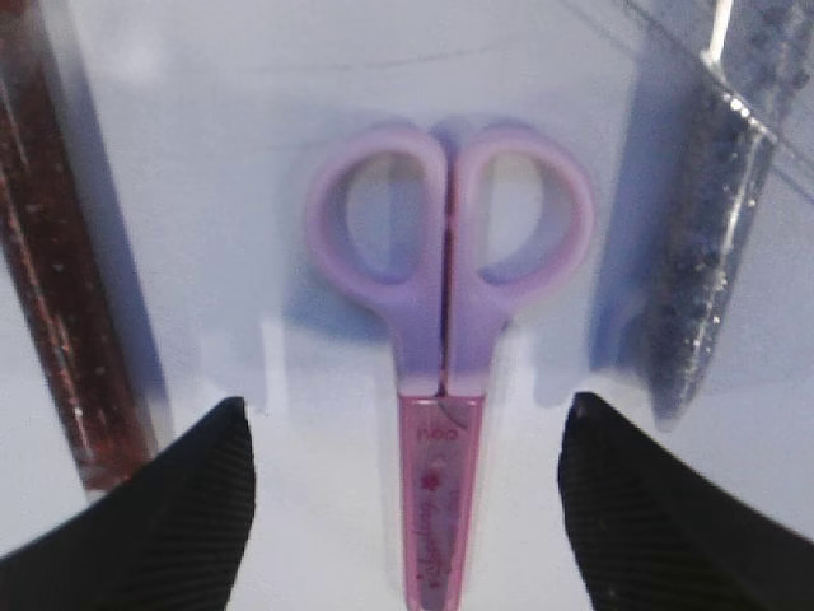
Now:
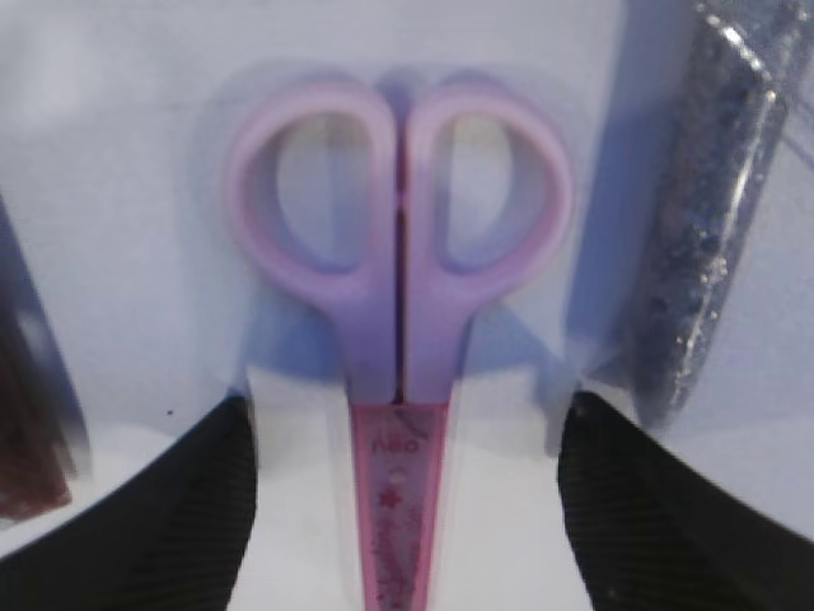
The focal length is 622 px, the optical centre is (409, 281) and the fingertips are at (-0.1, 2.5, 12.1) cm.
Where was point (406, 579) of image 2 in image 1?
[443, 560]
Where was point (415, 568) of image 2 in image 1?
[452, 549]
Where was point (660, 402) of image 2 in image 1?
[671, 396]
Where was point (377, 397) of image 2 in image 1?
[423, 390]
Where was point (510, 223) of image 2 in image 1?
[541, 242]
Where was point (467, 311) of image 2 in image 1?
[502, 316]
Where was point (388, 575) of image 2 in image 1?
[428, 556]
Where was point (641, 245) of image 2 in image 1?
[655, 262]
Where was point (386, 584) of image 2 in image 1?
[425, 564]
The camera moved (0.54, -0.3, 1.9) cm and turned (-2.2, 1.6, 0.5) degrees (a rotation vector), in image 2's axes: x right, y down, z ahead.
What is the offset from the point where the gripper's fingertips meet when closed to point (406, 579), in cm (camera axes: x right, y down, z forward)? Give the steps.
Match in image 1: (443, 560)
Lens distortion: small
Corrected for the turn = (443, 560) rotated by (2.2, -1.6, -0.5) degrees = (427, 531)
Parallax in y = 531 − 579 = -48 px
Pixels from centre = 531 − 281 = 250 px
Depth = (focal length × move down − pixels from centre × move ahead) ÷ parallax = (622 × (-0.3) − 250 × 1.9) ÷ (-48) = (-186.6 − 475) ÷ (-48) = -661.6 ÷ (-48) = 13.8 cm
Right of the camera = (x − centre x) × depth ÷ focal length = (406 − 409) × 13.8 ÷ 622 = -0.1 cm
Down from the camera = (y − centre y) × depth ÷ focal length = (579 − 281) × 13.8 ÷ 622 = 6.6 cm
From the fingertips = (right, down, depth) − fingertips = (-0.1, 6.6, 13.8) − (-0.1, 2.5, 12.1) = (0.0, 4.1, 1.7) cm
Between the fingers? no
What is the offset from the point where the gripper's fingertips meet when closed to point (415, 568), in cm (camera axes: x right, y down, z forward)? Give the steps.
Match in image 1: (452, 549)
Lens distortion: small
Corrected for the turn = (452, 549) rotated by (2.2, -1.6, -0.5) degrees = (436, 520)
Parallax in y = 520 − 568 = -48 px
Pixels from centre = 520 − 281 = 239 px
Depth = (focal length × move down − pixels from centre × move ahead) ÷ parallax = (622 × (-0.3) − 239 × 1.9) ÷ (-48) = (-186.6 − 454.1) ÷ (-48) = -640.7 ÷ (-48) = 13.3 cm
Right of the camera = (x − centre x) × depth ÷ focal length = (415 − 409) × 13.3 ÷ 622 = 0.1 cm
Down from the camera = (y − centre y) × depth ÷ focal length = (568 − 281) × 13.3 ÷ 622 = 6.1 cm
From the fingertips = (right, down, depth) − fingertips = (0.1, 6.1, 13.3) − (-0.1, 2.5, 12.1) = (0.2, 3.6, 1.2) cm
Between the fingers? no
